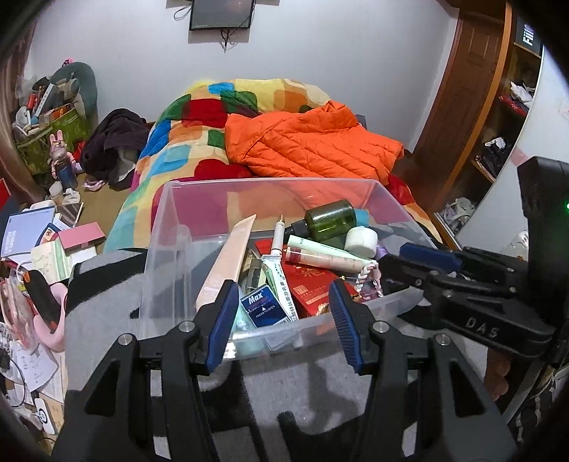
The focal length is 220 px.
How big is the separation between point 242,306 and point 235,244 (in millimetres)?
69

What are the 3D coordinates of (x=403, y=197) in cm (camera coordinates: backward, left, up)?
(-63.3, -38.4, 10.6)

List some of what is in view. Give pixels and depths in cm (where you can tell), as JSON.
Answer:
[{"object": "red carton", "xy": [313, 284], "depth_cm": 19.8}, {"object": "clear plastic bin", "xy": [171, 227]}, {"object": "navy box", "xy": [264, 308], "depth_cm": 16.7}, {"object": "green bottle", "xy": [329, 220], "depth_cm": 24.6}, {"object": "peach tube", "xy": [228, 263], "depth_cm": 20.1}]

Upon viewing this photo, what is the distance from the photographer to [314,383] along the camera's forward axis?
14.7 centimetres

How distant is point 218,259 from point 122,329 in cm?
12.3

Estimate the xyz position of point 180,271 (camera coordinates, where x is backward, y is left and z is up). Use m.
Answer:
(-0.202, 0.106, -0.043)

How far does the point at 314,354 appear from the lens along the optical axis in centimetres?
16.8

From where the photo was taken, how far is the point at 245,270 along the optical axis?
0.206 metres

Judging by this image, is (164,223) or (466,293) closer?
(466,293)

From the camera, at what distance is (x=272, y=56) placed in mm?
1201

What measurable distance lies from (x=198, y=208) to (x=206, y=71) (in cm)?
151.1

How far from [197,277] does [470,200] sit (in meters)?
1.879

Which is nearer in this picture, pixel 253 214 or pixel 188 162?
pixel 253 214

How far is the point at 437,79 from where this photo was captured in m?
1.426

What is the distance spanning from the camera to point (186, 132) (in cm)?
57.8

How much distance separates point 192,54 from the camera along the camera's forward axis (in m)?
1.031

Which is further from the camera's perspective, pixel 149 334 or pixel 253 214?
pixel 253 214

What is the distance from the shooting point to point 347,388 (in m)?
0.145
